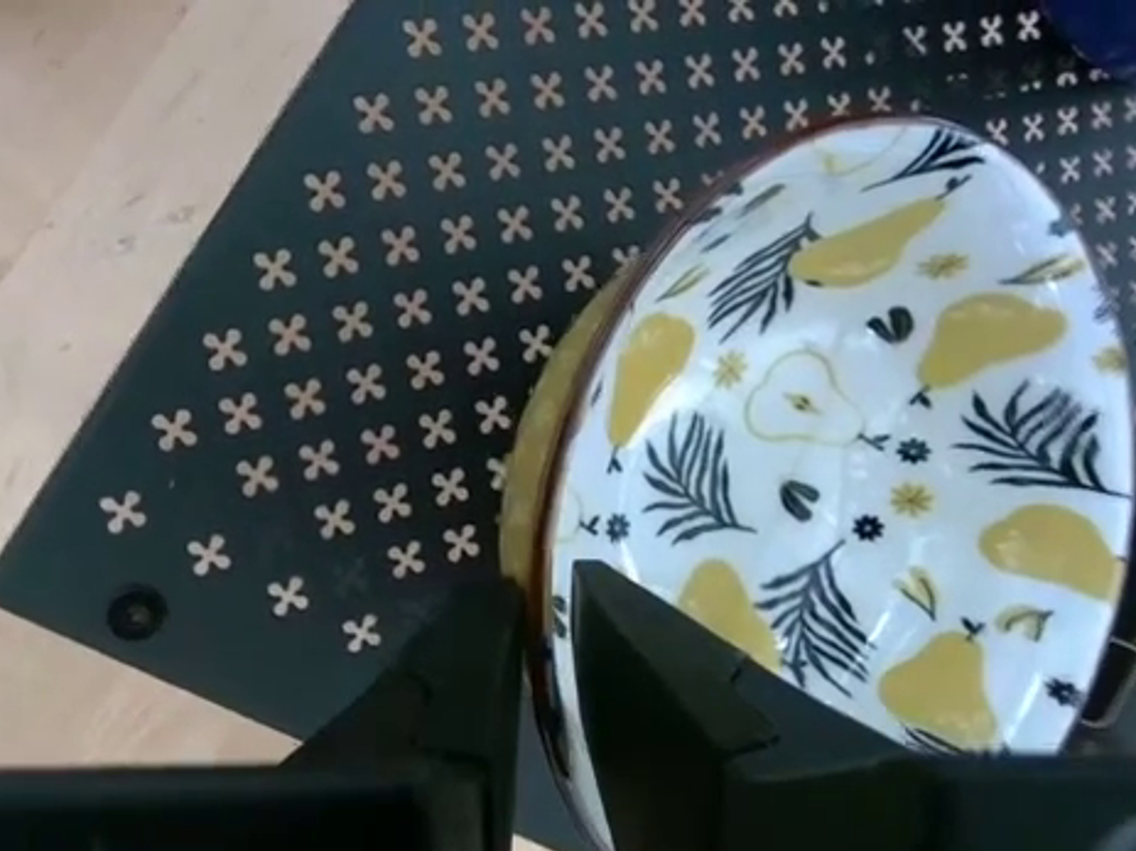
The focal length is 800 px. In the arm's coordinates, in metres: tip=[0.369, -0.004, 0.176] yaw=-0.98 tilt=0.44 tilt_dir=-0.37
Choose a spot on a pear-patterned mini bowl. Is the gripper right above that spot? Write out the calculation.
Pear-patterned mini bowl: at (847, 467)
Spot straight below the gripper: (426, 525)
Offset right in the picture ≈ 0.076 m
Offset up in the picture ≈ 0.011 m
Picture right, in the arm's axes = (cos(yaw), sin(yaw)) = (cos(-0.98), sin(-0.98)) = (0.557, -0.830)
Picture up, in the arm's axes = (-sin(yaw), cos(yaw)) = (0.830, 0.557)
Move = offset right × picture right + offset up × picture up = 0.076 × (0.557, -0.830) + 0.011 × (0.830, 0.557) = (0.051, -0.057) m
Goal = tip + move = (0.369, -0.004) + (0.051, -0.057) = (0.420, -0.061) m
Length of the move = √(0.051² + (-0.057)²) = 0.076 m
Lined up (within 0.02 m)? 0.076 ≥ 0.02, so no
